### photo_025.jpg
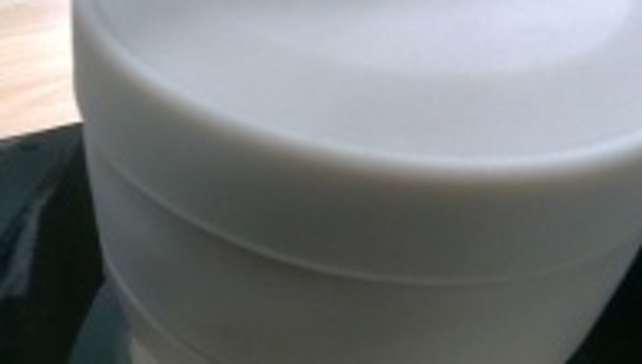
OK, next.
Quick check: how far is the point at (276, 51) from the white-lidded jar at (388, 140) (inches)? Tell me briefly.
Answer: 0.6 inches or so.
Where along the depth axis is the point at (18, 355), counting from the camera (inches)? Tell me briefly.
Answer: Looks like 2.8 inches.
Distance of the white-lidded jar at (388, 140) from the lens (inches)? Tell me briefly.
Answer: 2.2 inches or so.
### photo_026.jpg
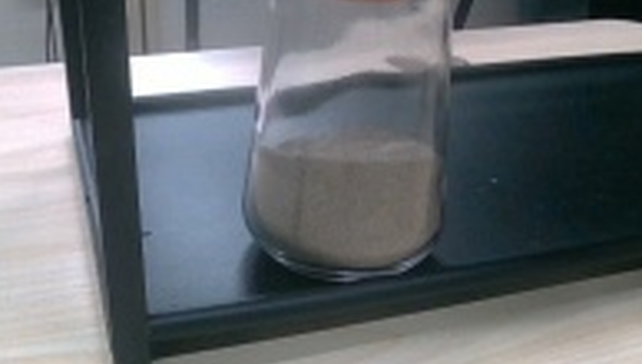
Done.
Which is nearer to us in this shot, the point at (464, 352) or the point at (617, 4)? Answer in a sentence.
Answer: That would be the point at (464, 352).
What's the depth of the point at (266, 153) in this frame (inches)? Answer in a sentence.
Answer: I'd estimate 10.3 inches.
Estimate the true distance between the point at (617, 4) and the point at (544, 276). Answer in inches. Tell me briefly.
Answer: Straight line: 57.9 inches.
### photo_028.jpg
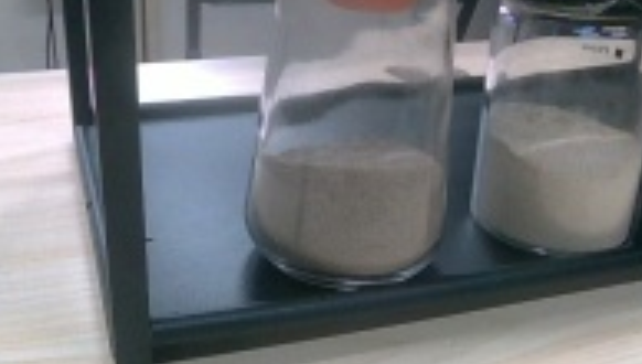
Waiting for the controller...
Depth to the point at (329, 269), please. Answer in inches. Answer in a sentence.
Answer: It's 10.3 inches away.
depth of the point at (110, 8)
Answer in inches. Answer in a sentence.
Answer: I'd say 7.1 inches.
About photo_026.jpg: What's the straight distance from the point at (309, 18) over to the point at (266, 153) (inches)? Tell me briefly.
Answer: Around 2.2 inches.
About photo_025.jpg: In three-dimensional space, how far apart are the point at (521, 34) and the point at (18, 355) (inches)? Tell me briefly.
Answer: Looks like 2.3 inches.
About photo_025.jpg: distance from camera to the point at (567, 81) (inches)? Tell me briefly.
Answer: Estimated at 2.6 inches.
